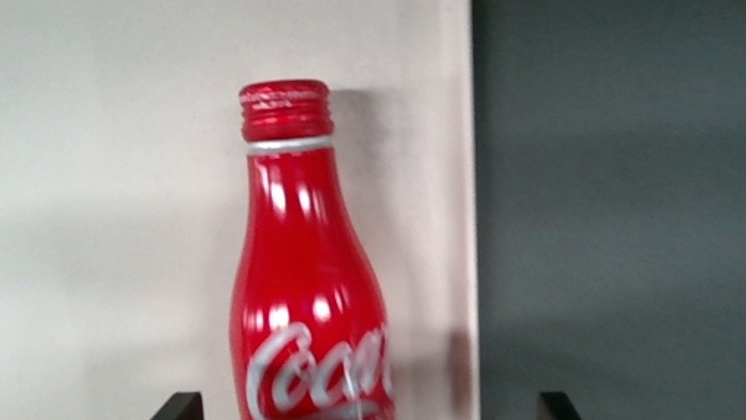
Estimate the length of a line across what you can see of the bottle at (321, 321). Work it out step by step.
Real size ≈ 4.6 cm
Edge pixels: (230, 330), (385, 316)
Apparent size = √((385 − 230)² + (330 − 316)²) = 156 px
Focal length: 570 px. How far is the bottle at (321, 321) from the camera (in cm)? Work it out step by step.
Depth = focal length × real size ÷ apparent size = 570 × 4.6 ÷ 156 = 16.8 cm
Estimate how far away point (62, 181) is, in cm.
21.0
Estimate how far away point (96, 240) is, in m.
0.213
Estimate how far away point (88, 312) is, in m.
0.217
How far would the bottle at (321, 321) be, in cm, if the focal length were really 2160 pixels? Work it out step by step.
Depth = focal length × real size ÷ apparent size = 2160 × 4.6 ÷ 156 = 63.7 cm
